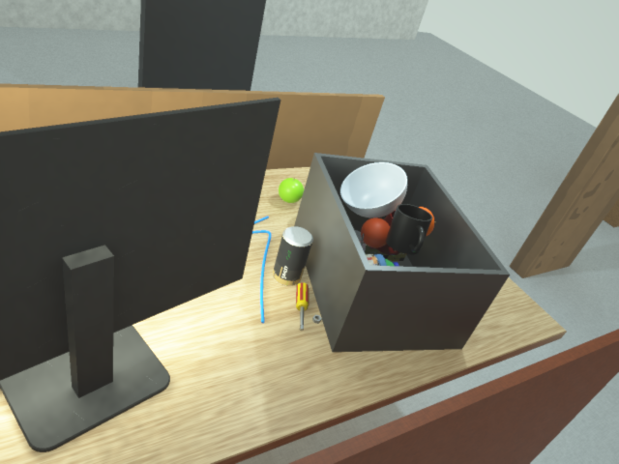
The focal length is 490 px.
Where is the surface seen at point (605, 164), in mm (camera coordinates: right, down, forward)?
(1296, -294, 2154)

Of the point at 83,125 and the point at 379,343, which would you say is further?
the point at 379,343

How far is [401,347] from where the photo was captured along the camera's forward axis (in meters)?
1.009

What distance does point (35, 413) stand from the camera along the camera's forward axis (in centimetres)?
72.7

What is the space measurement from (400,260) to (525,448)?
52.5 cm

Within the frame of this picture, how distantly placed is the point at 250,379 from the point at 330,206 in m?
0.378

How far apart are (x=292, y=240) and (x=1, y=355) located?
0.547 m

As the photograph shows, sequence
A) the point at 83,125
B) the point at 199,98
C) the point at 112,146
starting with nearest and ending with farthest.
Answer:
the point at 83,125
the point at 112,146
the point at 199,98

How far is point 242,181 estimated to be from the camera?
0.771m

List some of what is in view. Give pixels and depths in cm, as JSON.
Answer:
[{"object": "monitor", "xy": [132, 211], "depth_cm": 65.3}, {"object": "screwdriver", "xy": [302, 301], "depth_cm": 102.4}, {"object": "mug", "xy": [408, 229], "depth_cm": 99.8}]

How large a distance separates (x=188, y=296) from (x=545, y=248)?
2.072 m

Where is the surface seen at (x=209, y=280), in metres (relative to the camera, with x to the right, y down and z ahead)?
(-0.176, 0.086, 0.865)

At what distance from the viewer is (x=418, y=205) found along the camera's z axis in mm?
1244

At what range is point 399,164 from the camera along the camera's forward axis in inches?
47.32

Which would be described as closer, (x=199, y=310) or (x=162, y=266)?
(x=162, y=266)

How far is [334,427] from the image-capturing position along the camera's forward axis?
62.24 inches

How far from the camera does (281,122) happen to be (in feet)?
5.046

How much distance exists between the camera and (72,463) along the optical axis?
2.276 ft
